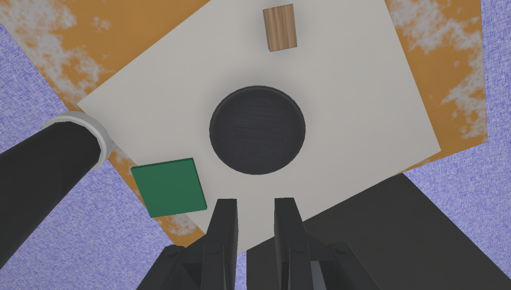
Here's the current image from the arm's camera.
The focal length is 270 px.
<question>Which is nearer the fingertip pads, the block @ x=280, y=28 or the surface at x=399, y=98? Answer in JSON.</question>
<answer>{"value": "block @ x=280, y=28"}</answer>
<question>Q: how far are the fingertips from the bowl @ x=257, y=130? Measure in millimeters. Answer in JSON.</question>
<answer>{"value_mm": 272}</answer>
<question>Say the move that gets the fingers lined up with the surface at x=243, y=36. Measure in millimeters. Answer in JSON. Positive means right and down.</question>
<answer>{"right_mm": -14, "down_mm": -63}</answer>
